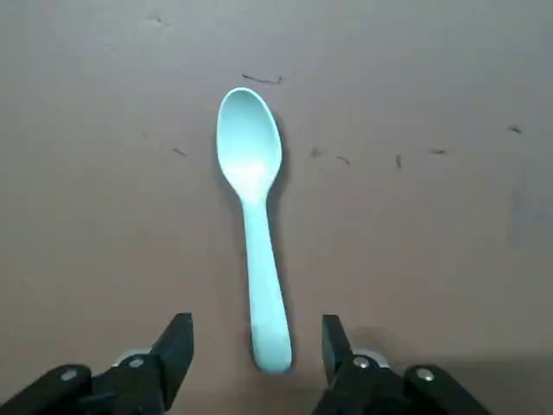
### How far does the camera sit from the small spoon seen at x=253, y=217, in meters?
Relative to the camera, the small spoon seen at x=253, y=217 sits at a depth of 0.171 meters.

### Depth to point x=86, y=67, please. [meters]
In this image, the depth of point x=86, y=67 is roughly 0.178 meters.

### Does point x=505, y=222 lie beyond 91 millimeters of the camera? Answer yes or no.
yes

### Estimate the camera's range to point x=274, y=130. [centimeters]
In camera coordinates, point x=274, y=130 has a depth of 16.3 centimeters.

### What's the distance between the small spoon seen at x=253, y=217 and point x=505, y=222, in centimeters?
Measured point to point, the small spoon seen at x=253, y=217 and point x=505, y=222 are 12.4 centimeters apart.

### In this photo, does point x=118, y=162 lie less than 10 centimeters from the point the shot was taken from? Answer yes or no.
no

